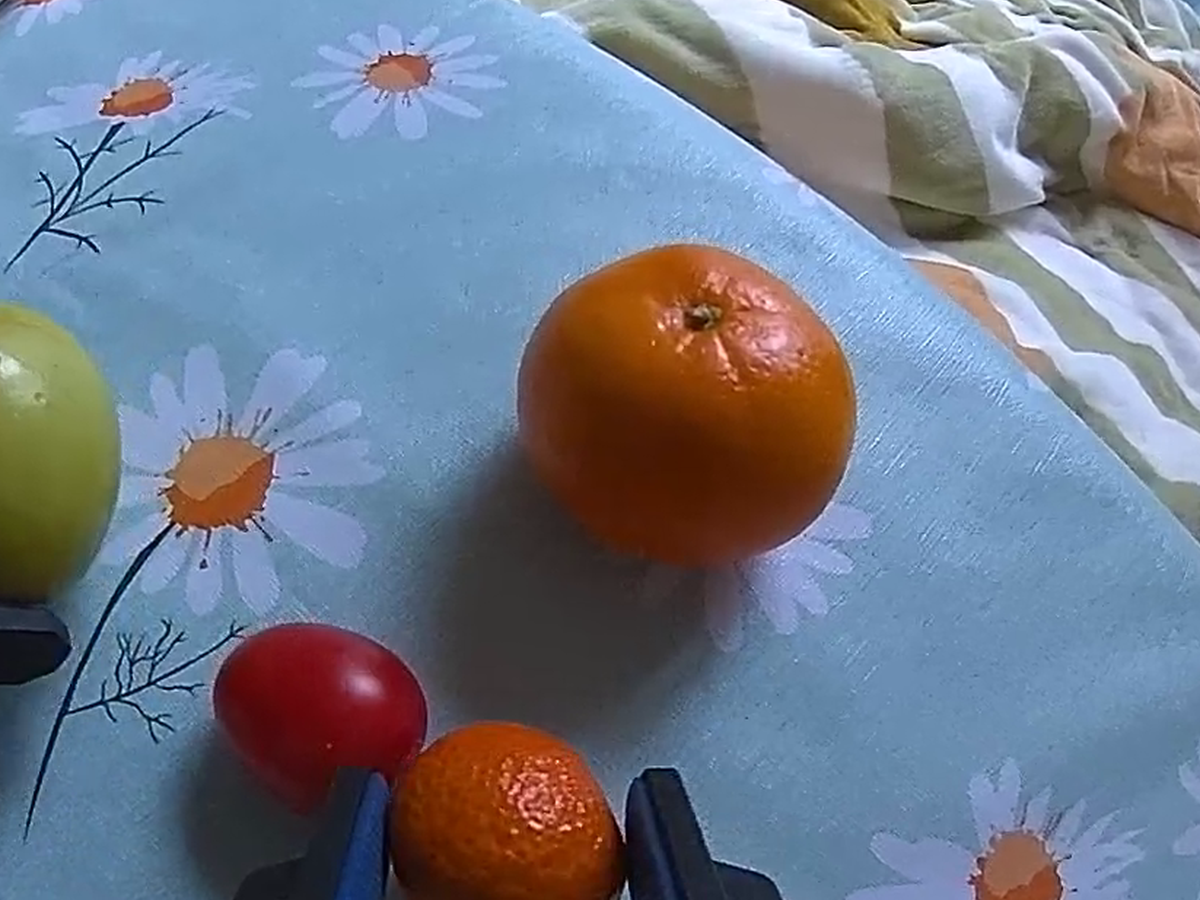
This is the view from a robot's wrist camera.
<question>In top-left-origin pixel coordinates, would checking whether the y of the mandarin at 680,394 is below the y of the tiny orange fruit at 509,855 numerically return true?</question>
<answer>yes</answer>
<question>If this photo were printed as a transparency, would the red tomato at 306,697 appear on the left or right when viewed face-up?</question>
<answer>left</answer>
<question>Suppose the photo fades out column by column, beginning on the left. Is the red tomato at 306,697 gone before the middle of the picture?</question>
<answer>yes</answer>
